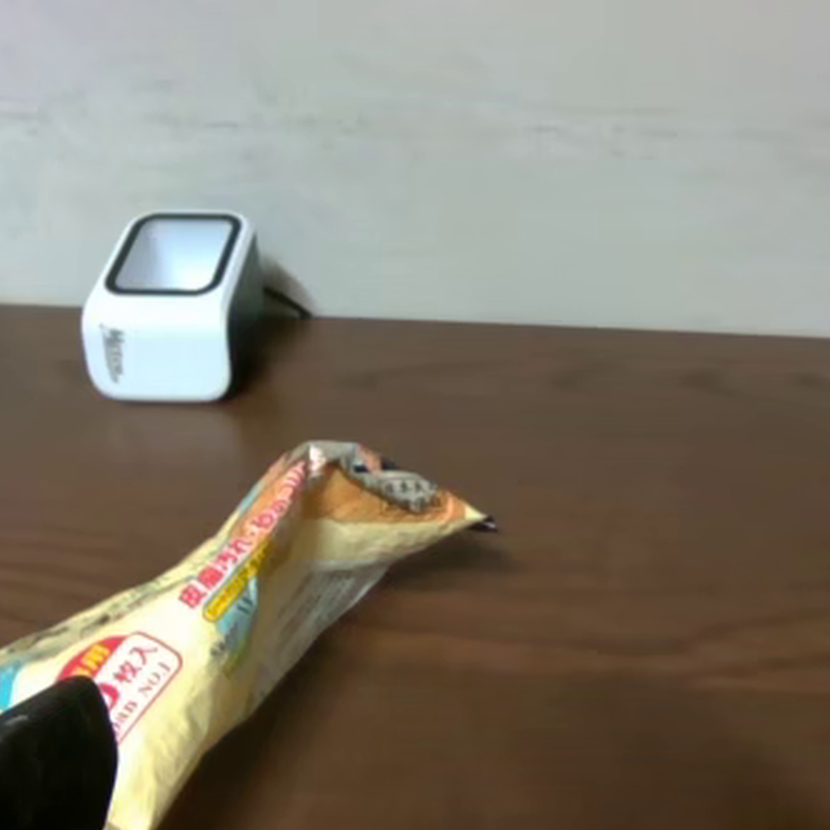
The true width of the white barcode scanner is 10.1 cm.
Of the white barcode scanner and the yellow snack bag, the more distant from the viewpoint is the white barcode scanner.
